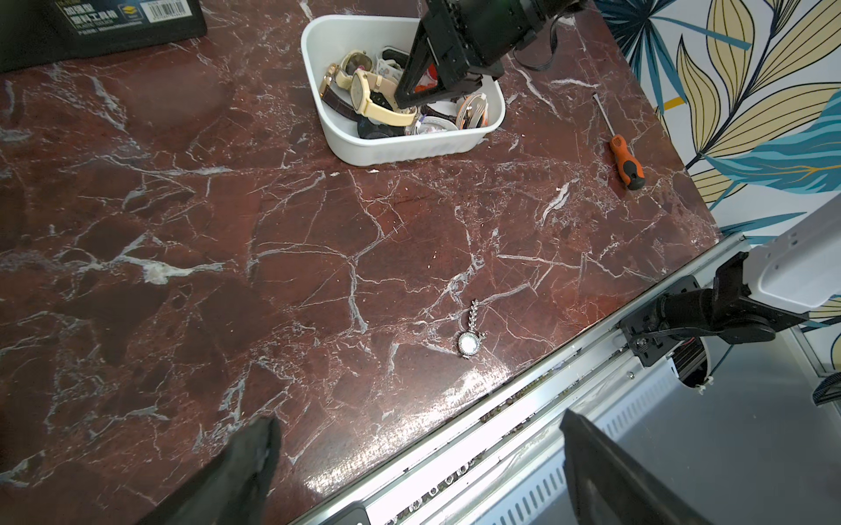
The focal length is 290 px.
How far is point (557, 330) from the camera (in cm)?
41.0
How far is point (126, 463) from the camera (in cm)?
24.5
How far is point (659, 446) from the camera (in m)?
0.407
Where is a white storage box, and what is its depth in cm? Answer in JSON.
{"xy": [334, 35], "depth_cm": 35.6}
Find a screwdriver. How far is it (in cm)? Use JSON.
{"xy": [629, 166], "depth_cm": 51.3}
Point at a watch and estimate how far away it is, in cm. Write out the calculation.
Position in the image: (369, 82)
Endpoints: (351, 88), (418, 112)
Apparent span = √((418 − 351)² + (112 − 88)²) = 71 px
True span ≈ 8.4 cm
Distance = focal length × true span / apparent span = 290 × 8.4 / 71 = 34.3 cm
